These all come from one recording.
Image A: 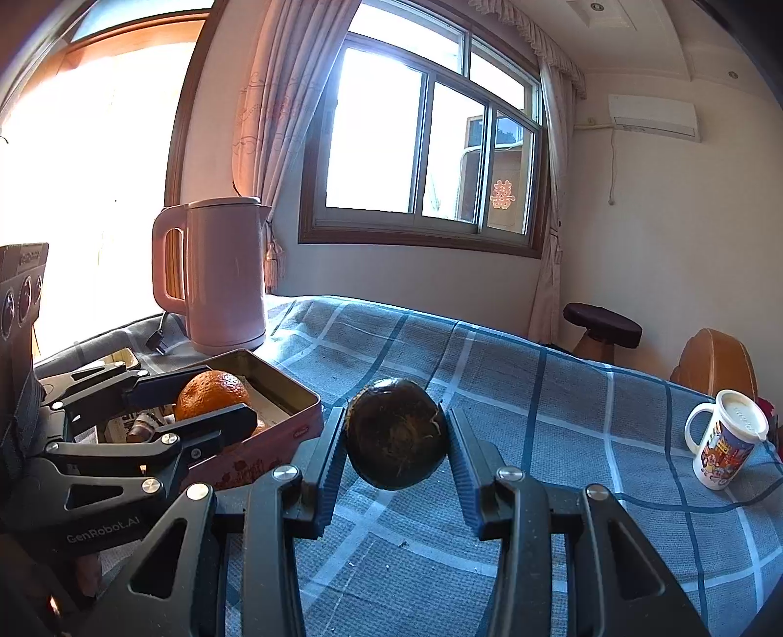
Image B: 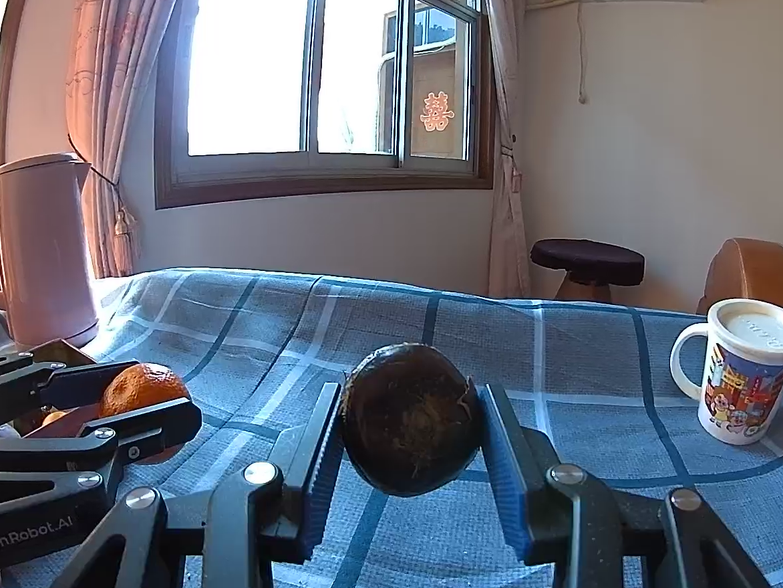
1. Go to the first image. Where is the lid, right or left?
left
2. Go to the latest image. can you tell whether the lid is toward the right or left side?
right
